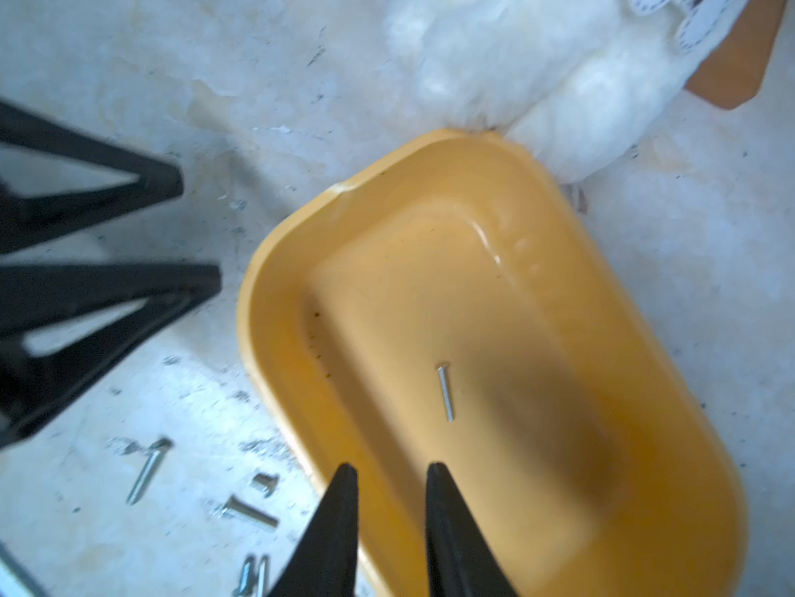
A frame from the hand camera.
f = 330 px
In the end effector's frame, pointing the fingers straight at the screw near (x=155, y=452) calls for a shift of 13 cm to the left and 8 cm down.
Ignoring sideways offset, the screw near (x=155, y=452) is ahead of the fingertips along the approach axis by 7 cm.
